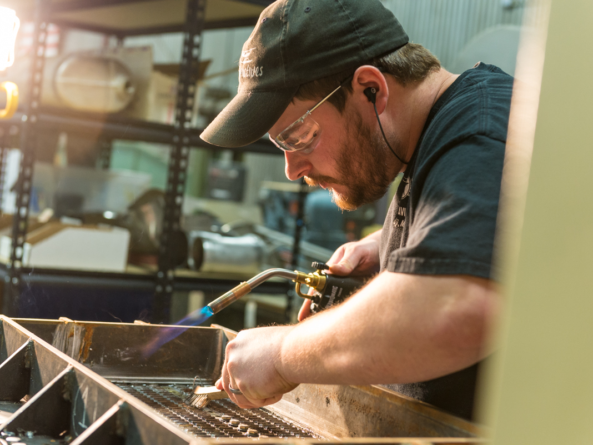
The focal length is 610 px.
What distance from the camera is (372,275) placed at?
4.36ft

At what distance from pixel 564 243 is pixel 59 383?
0.72 meters

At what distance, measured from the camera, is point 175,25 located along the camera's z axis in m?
3.01

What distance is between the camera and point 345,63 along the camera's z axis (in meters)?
1.04

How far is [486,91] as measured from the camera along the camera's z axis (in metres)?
0.90

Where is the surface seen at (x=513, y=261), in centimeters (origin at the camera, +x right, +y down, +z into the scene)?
(14, 3, 40)

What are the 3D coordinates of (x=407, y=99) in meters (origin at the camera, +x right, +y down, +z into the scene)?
(0.20, -0.22, 1.09)

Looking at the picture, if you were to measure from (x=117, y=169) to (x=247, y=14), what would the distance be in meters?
4.82

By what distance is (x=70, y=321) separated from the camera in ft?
4.04

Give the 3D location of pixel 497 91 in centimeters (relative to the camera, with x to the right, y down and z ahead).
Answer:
(30, -19, 90)

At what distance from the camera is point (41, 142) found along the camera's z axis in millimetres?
3169

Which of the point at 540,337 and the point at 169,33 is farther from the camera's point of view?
the point at 169,33

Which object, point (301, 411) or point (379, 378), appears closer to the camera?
point (379, 378)

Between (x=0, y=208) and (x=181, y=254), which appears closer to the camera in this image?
(x=181, y=254)

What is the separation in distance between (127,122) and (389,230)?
4.75ft

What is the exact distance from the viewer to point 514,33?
7.92 ft

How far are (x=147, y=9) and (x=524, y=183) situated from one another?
8.85 ft

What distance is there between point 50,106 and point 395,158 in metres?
1.52

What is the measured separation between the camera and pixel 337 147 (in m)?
1.13

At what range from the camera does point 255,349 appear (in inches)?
35.8

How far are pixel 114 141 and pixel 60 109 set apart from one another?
1421mm

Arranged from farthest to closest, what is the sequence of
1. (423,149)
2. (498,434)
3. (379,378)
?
(423,149) → (379,378) → (498,434)

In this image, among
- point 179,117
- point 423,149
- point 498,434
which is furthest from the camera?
point 179,117
